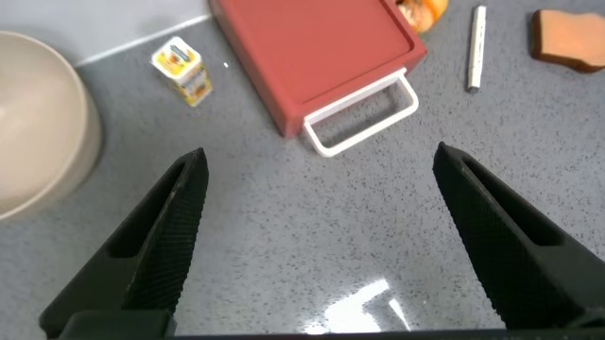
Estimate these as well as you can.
[request] What's the z-distance of pixel 232,314 from the camera?
[reply] 0.358 m from the camera.
[request] Less than 0.2 m from the camera: is that where pixel 107,20 is? Answer yes or no.
[reply] no
[request] Does the camera see pixel 184,241 from a shorter distance than the box located at 312,52? Answer yes or no.
[reply] yes
[request] i need the depth for pixel 328,296
[reply] Looks like 0.372 m.
